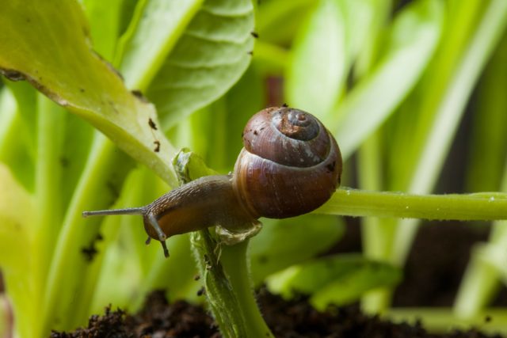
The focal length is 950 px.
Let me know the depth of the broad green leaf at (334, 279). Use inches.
9.0 inches.
